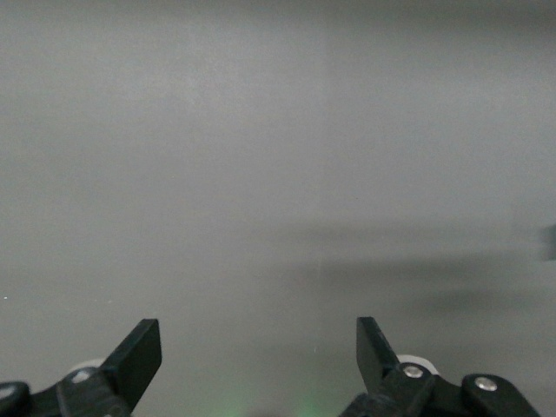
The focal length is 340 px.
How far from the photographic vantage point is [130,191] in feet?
1.853

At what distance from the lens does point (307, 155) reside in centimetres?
55.8

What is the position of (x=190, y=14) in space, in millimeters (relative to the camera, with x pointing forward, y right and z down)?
(509, -137, -302)

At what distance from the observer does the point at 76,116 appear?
53.7 centimetres

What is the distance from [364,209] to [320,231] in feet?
0.278

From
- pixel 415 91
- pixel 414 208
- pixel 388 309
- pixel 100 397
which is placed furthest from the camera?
pixel 388 309

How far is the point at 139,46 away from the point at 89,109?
0.425ft

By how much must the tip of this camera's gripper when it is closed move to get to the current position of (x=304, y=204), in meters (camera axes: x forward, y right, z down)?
(0.411, 0.051, -0.075)

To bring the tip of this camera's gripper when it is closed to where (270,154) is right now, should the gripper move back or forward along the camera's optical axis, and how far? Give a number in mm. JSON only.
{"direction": "forward", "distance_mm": 392}

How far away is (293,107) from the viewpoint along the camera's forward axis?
21.30 inches

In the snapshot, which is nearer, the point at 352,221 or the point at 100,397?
the point at 100,397

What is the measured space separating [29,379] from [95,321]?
0.179 metres

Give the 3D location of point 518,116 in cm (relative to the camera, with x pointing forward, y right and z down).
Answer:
(55.1, 39.2, -15.8)

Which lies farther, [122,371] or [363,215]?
[363,215]

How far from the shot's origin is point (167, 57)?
20.53 inches

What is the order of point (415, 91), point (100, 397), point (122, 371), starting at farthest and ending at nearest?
point (415, 91) → point (122, 371) → point (100, 397)

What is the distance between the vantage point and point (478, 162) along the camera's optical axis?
565mm

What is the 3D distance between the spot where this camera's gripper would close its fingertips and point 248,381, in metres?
0.552

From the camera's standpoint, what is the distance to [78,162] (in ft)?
1.813

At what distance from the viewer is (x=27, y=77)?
52.3 centimetres

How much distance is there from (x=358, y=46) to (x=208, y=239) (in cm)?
39.8

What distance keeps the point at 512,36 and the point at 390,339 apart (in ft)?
1.802

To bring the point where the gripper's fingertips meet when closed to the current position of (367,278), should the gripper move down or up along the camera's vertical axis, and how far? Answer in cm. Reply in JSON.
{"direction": "down", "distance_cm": 5.7}

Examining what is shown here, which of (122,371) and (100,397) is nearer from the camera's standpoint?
(100,397)

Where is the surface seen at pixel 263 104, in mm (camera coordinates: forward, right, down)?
(539, -27, -172)

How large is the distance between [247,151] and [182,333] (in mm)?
355

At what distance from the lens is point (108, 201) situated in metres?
0.567
